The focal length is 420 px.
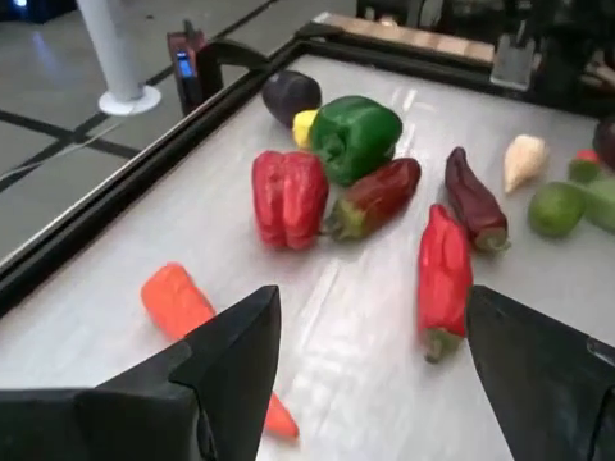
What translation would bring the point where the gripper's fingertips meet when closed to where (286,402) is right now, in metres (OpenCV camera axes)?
(-0.031, 0.089, 0.154)

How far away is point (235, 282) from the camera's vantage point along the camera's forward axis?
1.081 feet

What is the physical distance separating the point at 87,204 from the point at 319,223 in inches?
7.82

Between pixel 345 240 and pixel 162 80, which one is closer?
pixel 345 240

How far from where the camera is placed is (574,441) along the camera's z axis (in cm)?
6.2

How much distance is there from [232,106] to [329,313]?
1.007ft

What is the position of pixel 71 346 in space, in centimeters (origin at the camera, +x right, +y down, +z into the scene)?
(-16.1, 7.9, 29.1)

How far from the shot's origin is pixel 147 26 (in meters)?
2.91

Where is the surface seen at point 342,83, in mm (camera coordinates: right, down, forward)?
(49, -201, 569)

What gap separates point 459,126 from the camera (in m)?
0.50

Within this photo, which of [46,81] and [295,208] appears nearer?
[295,208]

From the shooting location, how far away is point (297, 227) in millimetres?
323

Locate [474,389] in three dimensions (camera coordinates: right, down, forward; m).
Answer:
(0.112, 0.107, 0.268)

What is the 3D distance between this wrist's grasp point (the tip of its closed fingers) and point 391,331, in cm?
20.4

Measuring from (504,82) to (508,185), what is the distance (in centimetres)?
22.0

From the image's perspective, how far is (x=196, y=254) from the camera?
350 mm

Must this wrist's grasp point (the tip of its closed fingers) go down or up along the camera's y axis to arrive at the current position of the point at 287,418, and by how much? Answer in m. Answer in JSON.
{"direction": "down", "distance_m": 0.092}

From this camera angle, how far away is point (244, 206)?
39.2cm

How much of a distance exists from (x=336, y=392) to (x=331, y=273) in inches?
3.92

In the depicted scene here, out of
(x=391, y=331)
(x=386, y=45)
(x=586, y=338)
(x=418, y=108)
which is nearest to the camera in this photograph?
(x=586, y=338)

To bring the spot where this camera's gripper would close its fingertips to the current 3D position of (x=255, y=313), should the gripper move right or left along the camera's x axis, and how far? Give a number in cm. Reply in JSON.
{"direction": "left", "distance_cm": 2.8}

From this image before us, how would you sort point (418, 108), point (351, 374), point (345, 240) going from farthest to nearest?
1. point (418, 108)
2. point (345, 240)
3. point (351, 374)

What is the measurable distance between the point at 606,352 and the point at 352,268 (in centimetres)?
27.7

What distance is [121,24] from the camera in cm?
191.0

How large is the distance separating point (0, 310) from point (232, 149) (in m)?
0.25

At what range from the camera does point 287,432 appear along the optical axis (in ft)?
0.79

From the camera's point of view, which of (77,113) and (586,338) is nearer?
(586,338)
